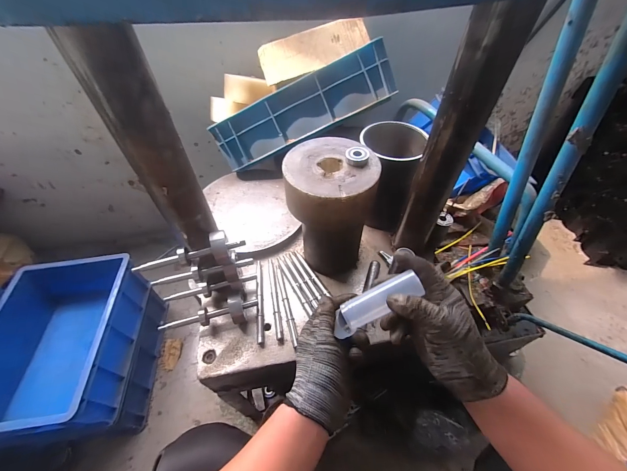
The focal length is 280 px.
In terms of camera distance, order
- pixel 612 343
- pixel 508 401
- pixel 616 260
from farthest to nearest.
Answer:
pixel 616 260 → pixel 612 343 → pixel 508 401

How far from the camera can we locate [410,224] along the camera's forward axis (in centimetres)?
53.0

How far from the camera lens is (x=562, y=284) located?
1028 mm

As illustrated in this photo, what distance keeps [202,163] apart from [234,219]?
49.1cm

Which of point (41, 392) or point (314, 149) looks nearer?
point (314, 149)

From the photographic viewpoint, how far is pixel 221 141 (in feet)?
2.162

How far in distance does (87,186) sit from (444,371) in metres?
1.223

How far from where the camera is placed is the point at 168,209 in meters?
0.376

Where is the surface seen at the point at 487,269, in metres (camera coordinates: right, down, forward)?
(0.396, 0.077, 0.632)

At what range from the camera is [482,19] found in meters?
0.285

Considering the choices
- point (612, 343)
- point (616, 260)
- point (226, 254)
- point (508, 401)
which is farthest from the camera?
point (616, 260)

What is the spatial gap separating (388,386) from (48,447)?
0.868 meters

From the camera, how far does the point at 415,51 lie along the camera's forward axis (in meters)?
0.814

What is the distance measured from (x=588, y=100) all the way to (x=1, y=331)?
4.073 ft

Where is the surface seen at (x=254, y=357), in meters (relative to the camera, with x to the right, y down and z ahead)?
(-0.097, 0.199, 0.454)

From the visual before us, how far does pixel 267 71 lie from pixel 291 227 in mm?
350

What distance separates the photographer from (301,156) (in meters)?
0.434

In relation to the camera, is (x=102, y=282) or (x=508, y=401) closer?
(x=508, y=401)

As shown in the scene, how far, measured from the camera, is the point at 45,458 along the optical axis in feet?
2.208

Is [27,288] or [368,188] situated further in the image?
[27,288]

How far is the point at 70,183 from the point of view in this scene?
3.168 feet

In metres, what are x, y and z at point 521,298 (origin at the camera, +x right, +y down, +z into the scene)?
(0.462, 0.140, 0.616)

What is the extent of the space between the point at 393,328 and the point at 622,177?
1.198 meters
